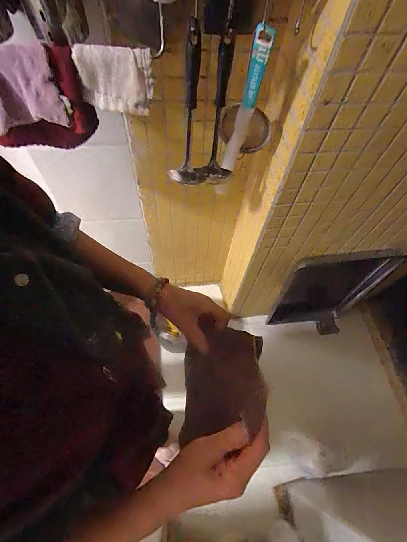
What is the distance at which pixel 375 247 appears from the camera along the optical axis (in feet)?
3.185

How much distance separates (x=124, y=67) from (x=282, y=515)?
1.389 meters

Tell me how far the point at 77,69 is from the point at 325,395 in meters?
1.488

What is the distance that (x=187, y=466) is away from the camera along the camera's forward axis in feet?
0.913

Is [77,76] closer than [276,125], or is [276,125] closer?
[77,76]

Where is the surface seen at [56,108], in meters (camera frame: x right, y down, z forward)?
(-0.241, -0.267, 0.456)

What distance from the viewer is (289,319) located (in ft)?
4.765

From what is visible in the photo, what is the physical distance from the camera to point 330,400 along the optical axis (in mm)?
1308

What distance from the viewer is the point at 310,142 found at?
22.11 inches

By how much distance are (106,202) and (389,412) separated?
138.3 cm

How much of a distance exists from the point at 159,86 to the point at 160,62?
0.051 meters

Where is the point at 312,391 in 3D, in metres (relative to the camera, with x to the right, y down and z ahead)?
(0.528, 0.583, 1.363)

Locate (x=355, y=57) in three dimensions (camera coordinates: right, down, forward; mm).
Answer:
(233, -329, 436)

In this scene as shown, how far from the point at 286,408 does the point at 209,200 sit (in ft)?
3.535

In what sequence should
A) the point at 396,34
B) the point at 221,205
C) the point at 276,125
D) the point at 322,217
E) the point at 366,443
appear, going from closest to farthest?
the point at 396,34 < the point at 276,125 < the point at 322,217 < the point at 221,205 < the point at 366,443

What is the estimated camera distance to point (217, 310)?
1.393 ft

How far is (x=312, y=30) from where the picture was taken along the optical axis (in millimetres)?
515

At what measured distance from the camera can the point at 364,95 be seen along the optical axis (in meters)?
0.497

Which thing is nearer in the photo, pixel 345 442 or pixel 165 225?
pixel 165 225

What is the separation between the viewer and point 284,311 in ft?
4.740

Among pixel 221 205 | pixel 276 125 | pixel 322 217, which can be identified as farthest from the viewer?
pixel 221 205

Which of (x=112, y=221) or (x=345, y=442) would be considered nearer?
(x=112, y=221)

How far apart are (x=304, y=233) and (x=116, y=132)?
0.588m
